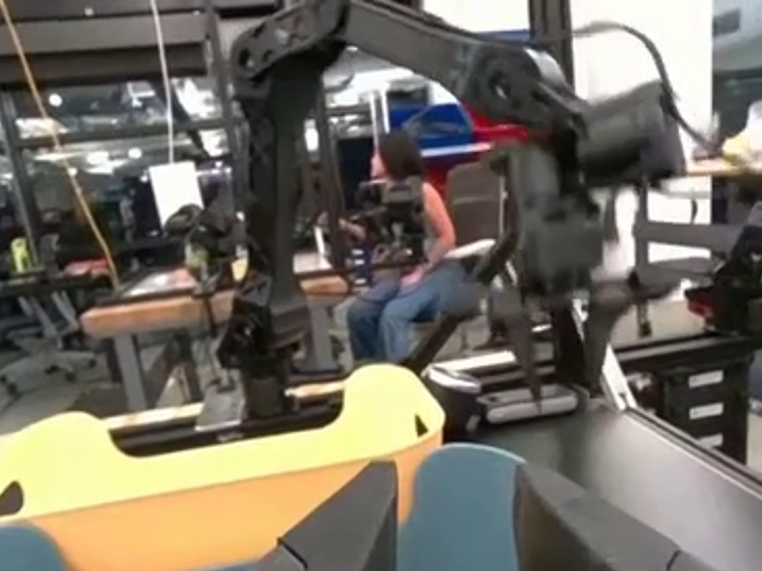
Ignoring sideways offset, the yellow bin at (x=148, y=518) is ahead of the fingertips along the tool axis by 196 millimetres.
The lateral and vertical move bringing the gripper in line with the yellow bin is 136 millimetres left and 125 millimetres down.
